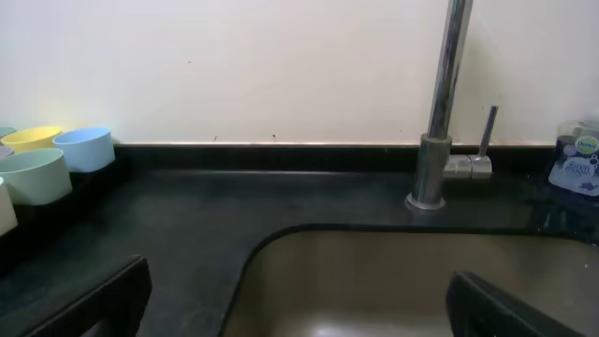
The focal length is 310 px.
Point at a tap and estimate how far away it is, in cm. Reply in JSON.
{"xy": [440, 111], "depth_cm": 35.7}
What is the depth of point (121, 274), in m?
0.08
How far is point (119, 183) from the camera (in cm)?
49.0
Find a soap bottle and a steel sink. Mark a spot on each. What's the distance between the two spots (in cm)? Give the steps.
Soap bottle: pixel (578, 160), depth ≈ 39.2 cm
Steel sink: pixel (393, 280), depth ≈ 40.2 cm
Offset across the image ≈ 28.4 cm
Depth offset = 40.2 − 39.2 = 1.0 cm
Distance = √(offset across the image² + depth offset²) = √(28.4² + 1.0²) = 28.4 cm
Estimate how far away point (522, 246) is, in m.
0.37
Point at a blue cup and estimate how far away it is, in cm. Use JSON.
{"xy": [84, 148], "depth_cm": 43.9}
